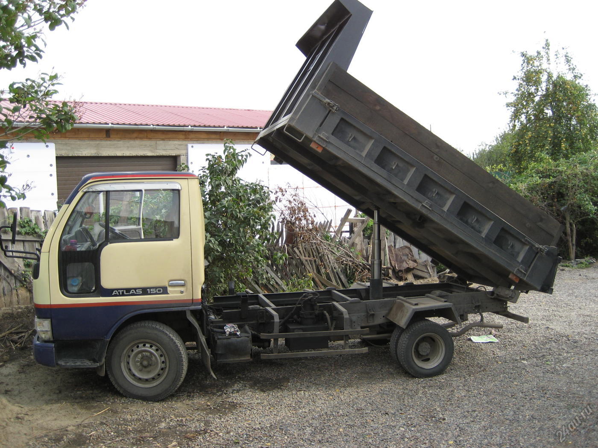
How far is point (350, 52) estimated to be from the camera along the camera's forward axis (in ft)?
17.3

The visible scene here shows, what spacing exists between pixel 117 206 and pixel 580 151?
21.0m

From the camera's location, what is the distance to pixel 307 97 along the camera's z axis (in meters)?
5.04

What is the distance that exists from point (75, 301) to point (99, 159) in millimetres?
8308

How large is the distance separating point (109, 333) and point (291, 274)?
554cm

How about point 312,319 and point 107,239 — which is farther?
point 312,319

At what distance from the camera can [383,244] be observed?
11.8 m

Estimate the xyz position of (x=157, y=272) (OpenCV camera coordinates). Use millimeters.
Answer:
(-1439, 490, 5000)

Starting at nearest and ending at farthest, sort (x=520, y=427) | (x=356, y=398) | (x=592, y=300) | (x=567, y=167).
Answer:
1. (x=520, y=427)
2. (x=356, y=398)
3. (x=592, y=300)
4. (x=567, y=167)

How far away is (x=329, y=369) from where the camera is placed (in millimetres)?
6148

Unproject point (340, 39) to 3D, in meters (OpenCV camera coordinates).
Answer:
(0.44, -1.96, 5.20)

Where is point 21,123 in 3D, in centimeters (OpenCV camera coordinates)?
(-574, -209, 1016)

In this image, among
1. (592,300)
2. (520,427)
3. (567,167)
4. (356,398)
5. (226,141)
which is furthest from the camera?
(567,167)

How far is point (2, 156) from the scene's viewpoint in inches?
170

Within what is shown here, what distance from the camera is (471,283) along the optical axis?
7172mm

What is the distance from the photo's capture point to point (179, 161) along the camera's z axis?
1326 centimetres

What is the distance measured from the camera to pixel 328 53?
17.0 feet

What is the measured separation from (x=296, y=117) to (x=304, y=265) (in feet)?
18.5

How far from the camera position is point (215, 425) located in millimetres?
4559

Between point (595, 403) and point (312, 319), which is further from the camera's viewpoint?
point (312, 319)

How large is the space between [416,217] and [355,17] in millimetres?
2413

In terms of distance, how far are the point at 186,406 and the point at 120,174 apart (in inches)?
98.0

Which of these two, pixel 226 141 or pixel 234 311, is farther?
pixel 226 141
